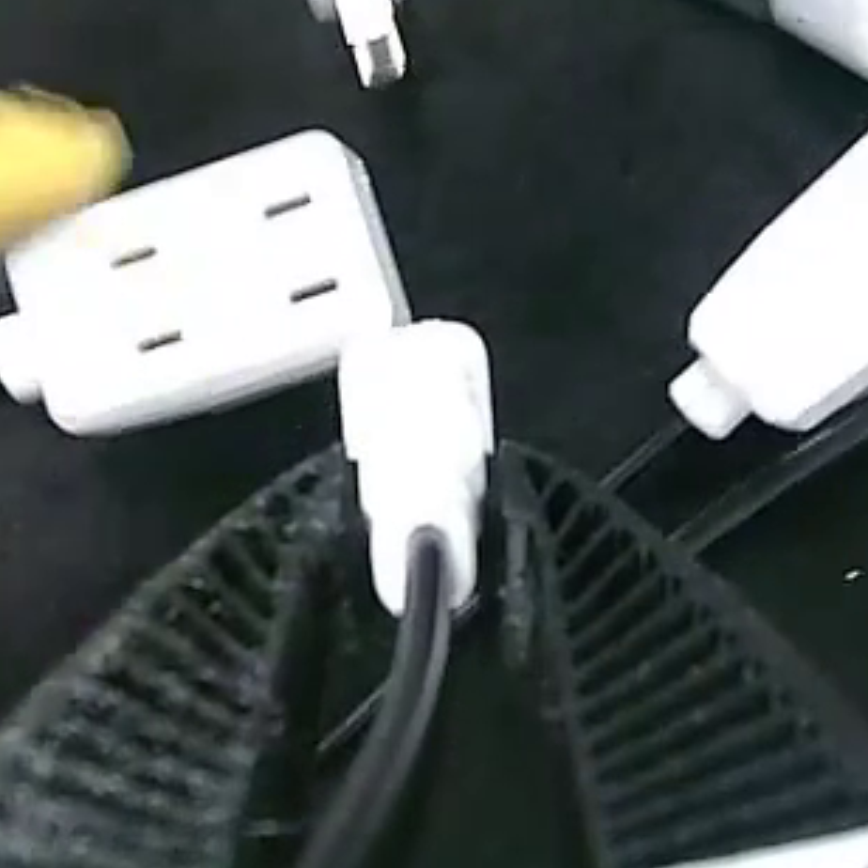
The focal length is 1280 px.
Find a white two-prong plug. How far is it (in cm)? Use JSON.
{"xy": [421, 421], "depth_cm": 12.8}
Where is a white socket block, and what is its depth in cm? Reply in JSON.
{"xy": [190, 291], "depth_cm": 16.8}
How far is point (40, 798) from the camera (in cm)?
8.6
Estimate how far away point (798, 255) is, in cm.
15.5
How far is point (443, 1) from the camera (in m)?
0.188
